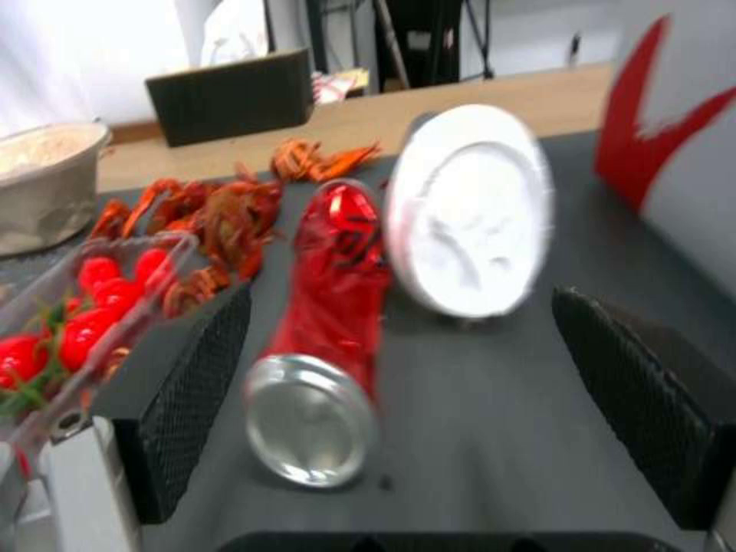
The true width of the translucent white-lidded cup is 9 cm.
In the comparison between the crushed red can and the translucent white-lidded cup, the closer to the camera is the crushed red can.
